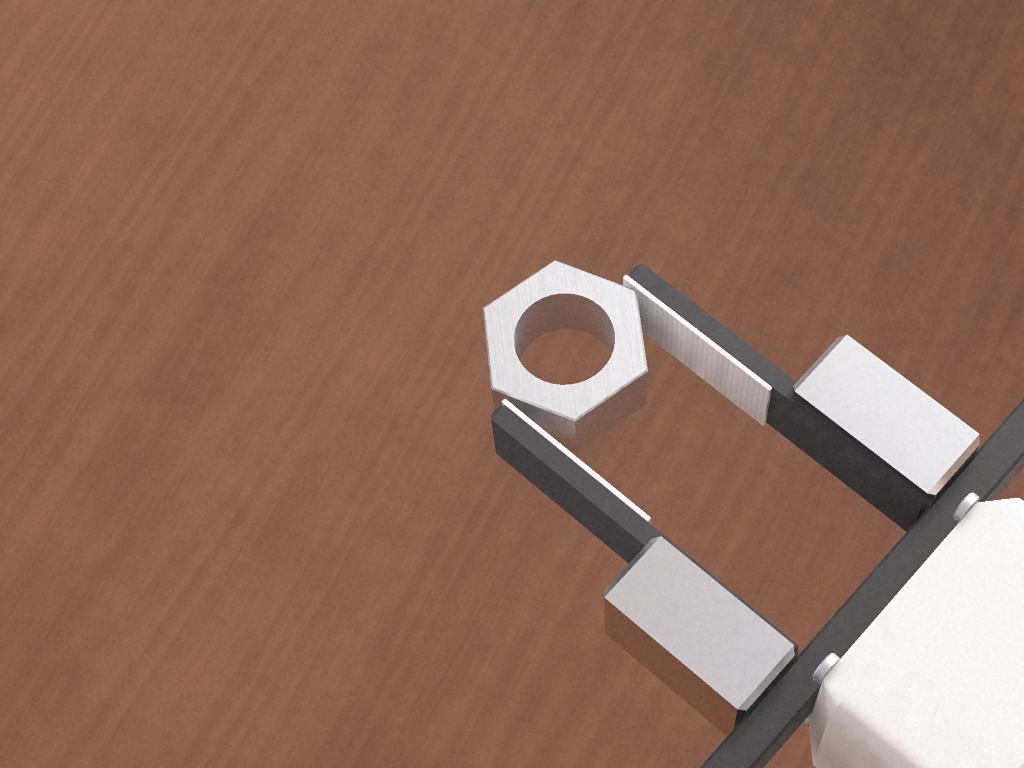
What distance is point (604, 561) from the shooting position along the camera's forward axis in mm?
1107

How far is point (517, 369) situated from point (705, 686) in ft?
0.199

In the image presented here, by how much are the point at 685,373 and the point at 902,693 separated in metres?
0.850

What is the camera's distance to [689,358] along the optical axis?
1.125 ft

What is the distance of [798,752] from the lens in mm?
1068

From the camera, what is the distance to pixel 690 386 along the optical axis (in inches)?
44.95

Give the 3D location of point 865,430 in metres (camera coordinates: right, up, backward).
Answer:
(0.056, -0.007, -0.322)

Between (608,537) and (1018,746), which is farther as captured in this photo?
(608,537)

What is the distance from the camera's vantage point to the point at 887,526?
111.0cm

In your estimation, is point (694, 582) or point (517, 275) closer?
point (694, 582)

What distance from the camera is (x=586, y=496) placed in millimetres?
322

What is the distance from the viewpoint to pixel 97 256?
46.42 inches

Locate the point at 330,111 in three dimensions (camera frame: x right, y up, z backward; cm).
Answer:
(-10.8, 16.2, -120.9)

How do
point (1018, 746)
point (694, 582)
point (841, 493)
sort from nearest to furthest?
point (1018, 746) → point (694, 582) → point (841, 493)

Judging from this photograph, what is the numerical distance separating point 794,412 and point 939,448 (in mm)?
24

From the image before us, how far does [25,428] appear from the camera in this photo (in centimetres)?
114.2

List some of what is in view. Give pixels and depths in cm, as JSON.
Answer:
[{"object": "nut", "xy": [576, 309], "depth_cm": 34.3}]
